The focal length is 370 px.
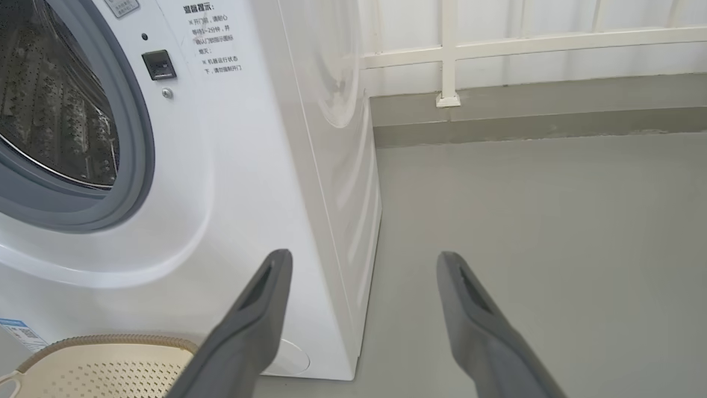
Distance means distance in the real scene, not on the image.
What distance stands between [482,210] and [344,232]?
0.41m

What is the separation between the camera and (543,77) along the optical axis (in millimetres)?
1046

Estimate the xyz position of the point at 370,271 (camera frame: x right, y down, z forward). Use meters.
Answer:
(0.031, 0.126, 0.639)

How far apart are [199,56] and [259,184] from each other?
0.11 metres

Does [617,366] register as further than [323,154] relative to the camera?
Yes

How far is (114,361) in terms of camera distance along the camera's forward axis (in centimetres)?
49.4

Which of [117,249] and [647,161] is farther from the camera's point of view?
[647,161]

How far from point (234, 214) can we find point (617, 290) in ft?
1.88

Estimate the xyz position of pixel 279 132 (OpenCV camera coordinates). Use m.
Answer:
(-0.057, -0.051, 0.284)

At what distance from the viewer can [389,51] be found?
0.98 metres

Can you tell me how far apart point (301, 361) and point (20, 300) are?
412 mm

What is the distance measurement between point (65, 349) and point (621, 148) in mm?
1140

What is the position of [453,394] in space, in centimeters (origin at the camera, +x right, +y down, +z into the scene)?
(13.1, 25.5, 47.3)

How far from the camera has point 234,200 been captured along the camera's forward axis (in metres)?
0.33

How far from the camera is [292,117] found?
0.965 feet

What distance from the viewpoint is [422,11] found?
91.7 cm

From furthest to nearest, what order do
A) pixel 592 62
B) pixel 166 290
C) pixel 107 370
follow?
pixel 592 62 → pixel 107 370 → pixel 166 290

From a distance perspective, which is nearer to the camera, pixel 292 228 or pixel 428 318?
pixel 292 228

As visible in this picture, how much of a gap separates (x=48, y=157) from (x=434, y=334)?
2.011ft

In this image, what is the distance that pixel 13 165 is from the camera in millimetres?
456

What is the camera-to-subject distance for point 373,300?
619 millimetres

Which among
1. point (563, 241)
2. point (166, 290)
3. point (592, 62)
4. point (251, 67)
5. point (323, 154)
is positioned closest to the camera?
point (251, 67)

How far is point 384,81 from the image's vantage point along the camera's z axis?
108.9 cm
